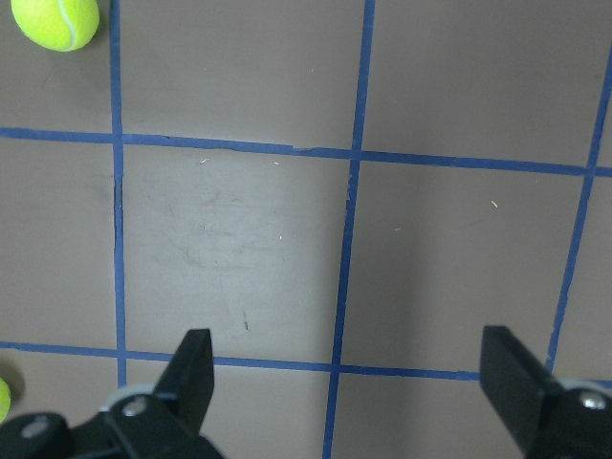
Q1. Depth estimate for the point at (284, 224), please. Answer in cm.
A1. 46.7 centimetres

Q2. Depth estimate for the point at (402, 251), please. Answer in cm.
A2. 47.4 centimetres

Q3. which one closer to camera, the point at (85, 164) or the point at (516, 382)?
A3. The point at (516, 382)

